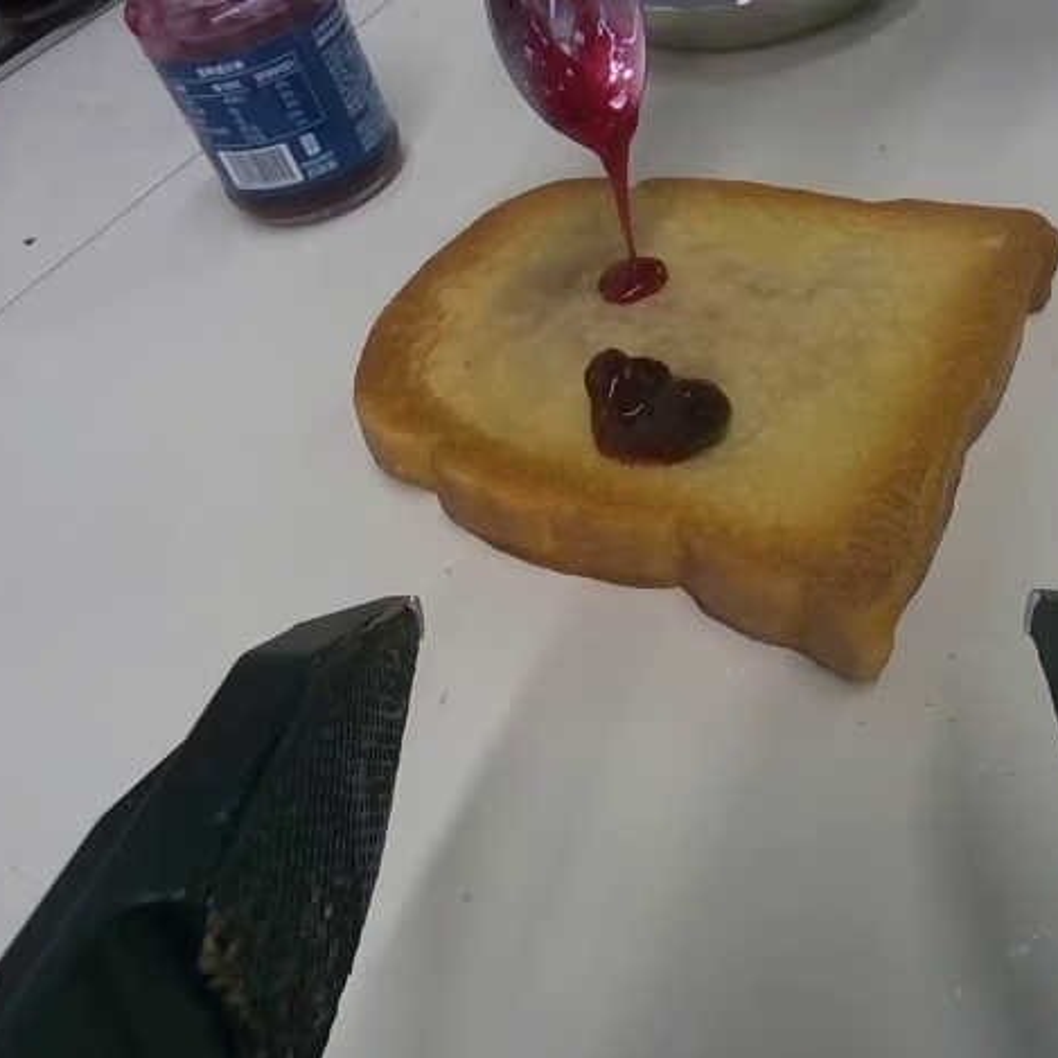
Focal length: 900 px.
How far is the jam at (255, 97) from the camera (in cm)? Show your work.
True size ≈ 5.4 cm
Opposite edges: (190, 126), (362, 52)
Apparent size = sqrt((362 - 190)^2 + (126 - 52)^2) = 187 px
Distance = focal length * true size / apparent size = 900 * 5.4 / 187 = 26.0 cm
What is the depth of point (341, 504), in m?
0.20
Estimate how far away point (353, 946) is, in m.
0.08
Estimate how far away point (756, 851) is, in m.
0.14
